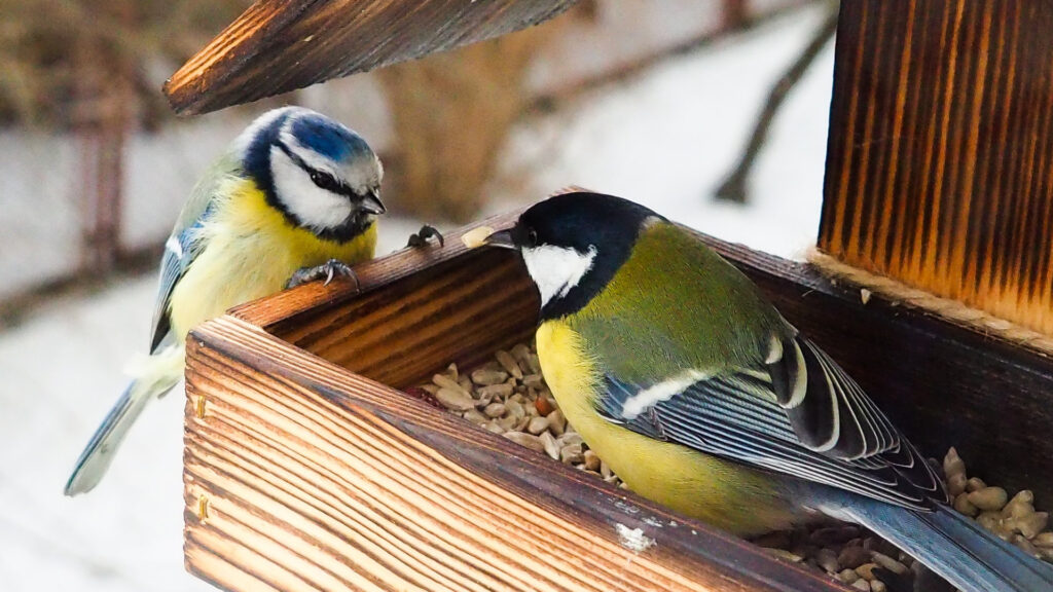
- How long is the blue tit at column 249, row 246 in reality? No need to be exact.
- Around 11 cm, longest side.
